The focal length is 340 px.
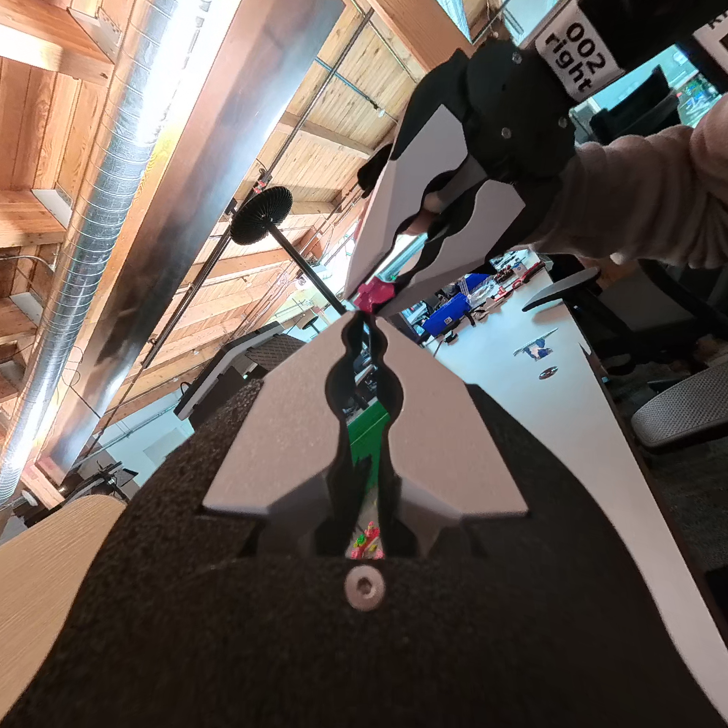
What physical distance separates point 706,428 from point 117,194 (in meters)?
2.66

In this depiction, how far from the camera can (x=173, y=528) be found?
2.42 inches

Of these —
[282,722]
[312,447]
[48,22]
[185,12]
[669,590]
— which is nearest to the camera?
[282,722]

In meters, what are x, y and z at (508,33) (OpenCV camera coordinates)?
(1.958, -4.527, 4.490)

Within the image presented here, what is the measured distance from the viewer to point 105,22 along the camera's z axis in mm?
1827

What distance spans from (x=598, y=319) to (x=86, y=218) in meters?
2.72

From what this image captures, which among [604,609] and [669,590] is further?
[669,590]

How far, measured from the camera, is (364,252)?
148 mm

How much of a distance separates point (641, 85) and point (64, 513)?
1.55 metres

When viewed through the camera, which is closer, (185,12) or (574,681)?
(574,681)

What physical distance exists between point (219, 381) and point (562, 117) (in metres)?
0.70

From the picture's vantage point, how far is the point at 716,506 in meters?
0.96

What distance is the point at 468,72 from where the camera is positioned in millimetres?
156

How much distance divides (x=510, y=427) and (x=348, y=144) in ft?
18.76

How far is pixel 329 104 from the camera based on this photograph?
398.8cm

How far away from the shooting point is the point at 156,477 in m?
0.07

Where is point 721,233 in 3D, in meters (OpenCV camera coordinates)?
(0.304, -0.113, 0.289)

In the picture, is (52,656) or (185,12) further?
(185,12)

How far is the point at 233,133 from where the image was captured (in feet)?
6.85

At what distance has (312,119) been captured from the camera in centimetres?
402.4

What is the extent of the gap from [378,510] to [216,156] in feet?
8.19

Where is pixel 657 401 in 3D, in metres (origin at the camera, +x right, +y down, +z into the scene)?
(0.333, 0.041, 0.392)

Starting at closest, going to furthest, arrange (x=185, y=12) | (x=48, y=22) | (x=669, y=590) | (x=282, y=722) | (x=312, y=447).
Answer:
1. (x=282, y=722)
2. (x=312, y=447)
3. (x=669, y=590)
4. (x=185, y=12)
5. (x=48, y=22)
